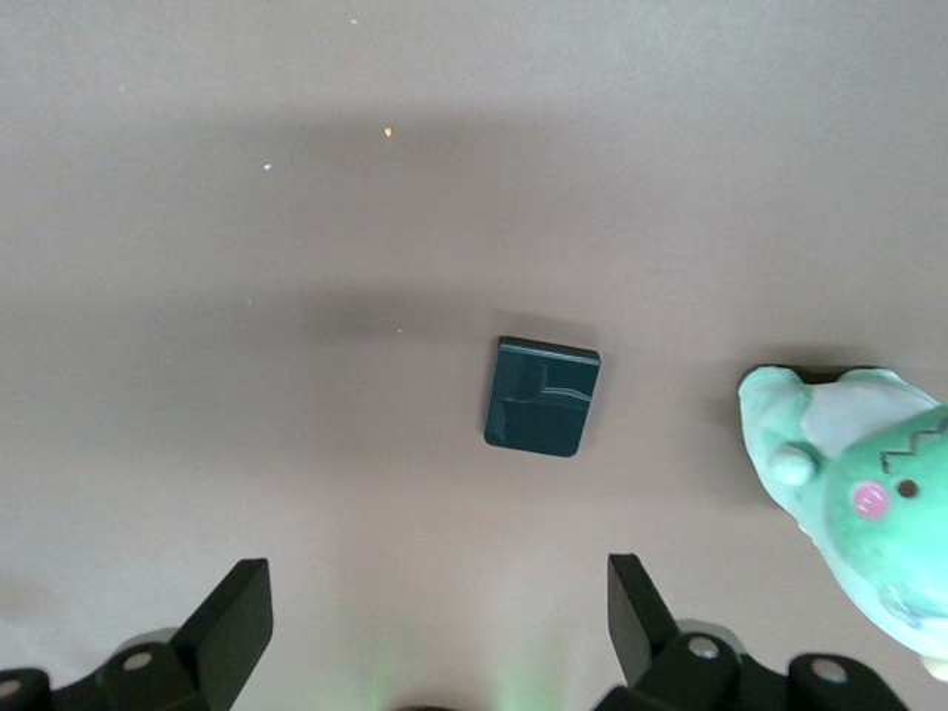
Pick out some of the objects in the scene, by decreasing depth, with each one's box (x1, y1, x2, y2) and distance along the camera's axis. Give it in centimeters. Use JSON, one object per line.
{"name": "dark teal box", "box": [484, 336, 601, 458], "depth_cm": 40.7}
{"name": "green plush toy", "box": [739, 366, 948, 681], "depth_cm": 27.8}

